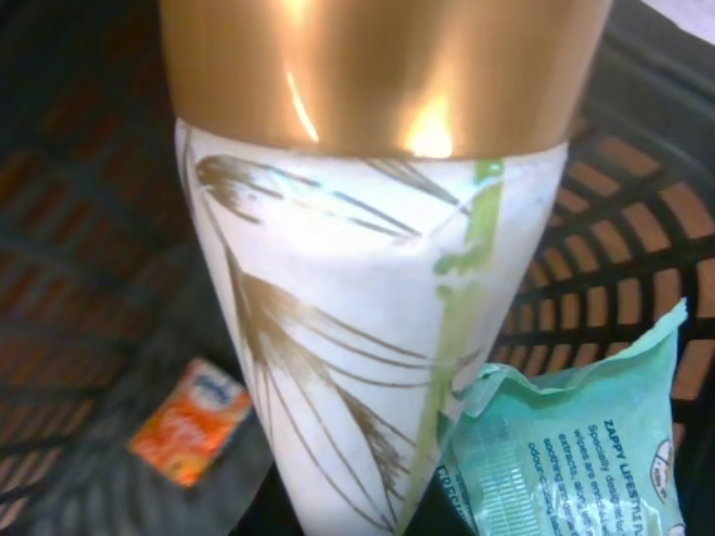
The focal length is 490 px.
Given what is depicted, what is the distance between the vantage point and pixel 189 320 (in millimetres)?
369

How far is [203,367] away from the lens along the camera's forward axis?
35.4 centimetres

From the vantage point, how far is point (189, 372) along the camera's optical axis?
352mm

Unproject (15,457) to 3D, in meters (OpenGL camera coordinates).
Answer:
(-0.210, -0.117, -0.293)

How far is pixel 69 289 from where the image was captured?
264 millimetres

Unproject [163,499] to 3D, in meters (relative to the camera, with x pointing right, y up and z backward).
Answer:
(-0.139, -0.165, -0.342)

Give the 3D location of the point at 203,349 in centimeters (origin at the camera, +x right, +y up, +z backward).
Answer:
(-11.7, -6.2, -36.7)

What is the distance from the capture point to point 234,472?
351 millimetres

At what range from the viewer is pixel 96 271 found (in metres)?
0.275

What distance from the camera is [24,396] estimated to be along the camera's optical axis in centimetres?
27.6

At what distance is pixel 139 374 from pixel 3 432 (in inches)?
3.71

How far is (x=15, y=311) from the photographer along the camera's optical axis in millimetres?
238

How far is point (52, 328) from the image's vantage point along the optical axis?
10.57 inches
